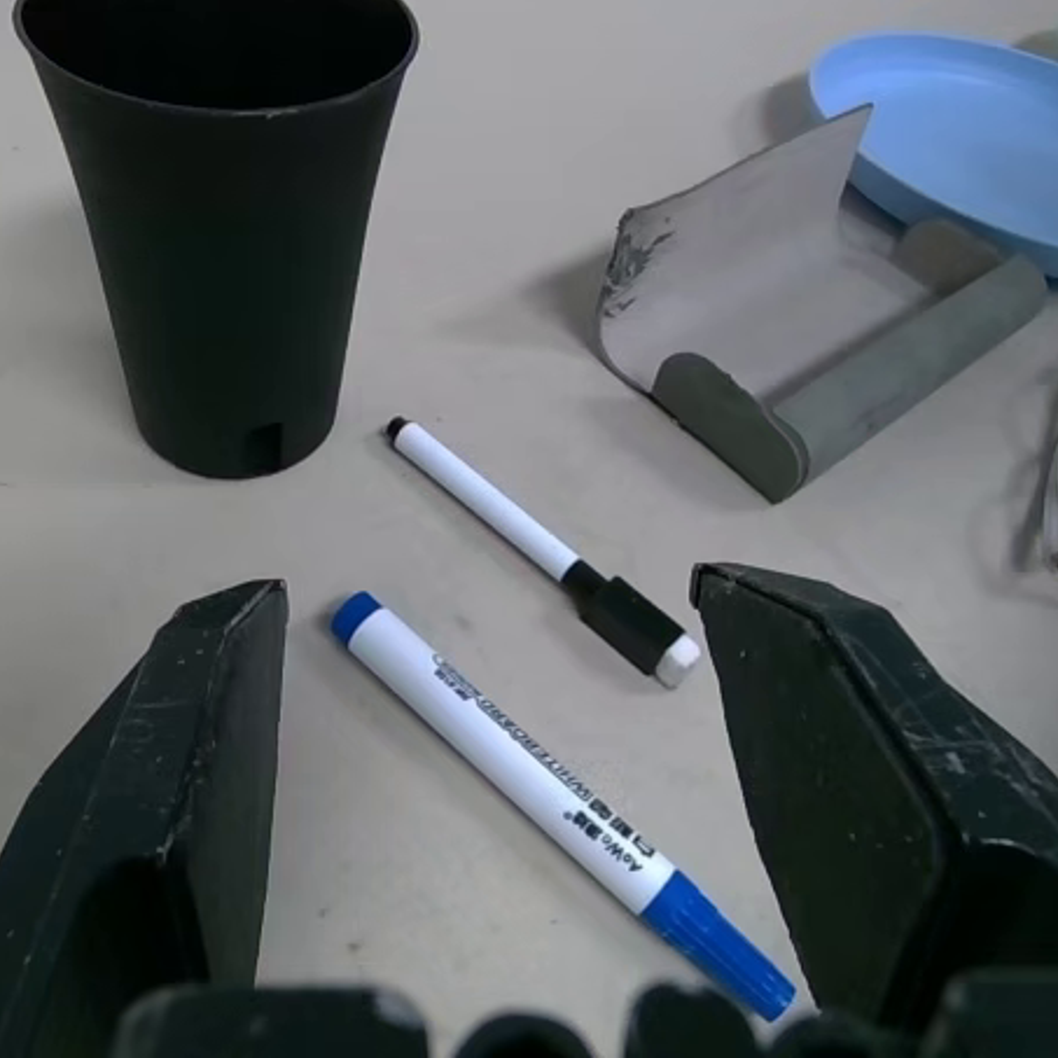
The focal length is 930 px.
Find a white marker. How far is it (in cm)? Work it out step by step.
Location: (423, 678)
Edges: (542, 831), (582, 786)
Span in the image = √((582 − 542)² + (831 − 786)²) = 60 px
Physical span ≈ 1.2 cm
Distance = focal length × physical span ÷ span in the image = 930 × 1.2 ÷ 60 = 18.6 cm
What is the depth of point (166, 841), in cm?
6.2
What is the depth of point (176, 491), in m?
0.233
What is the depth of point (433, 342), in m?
0.278
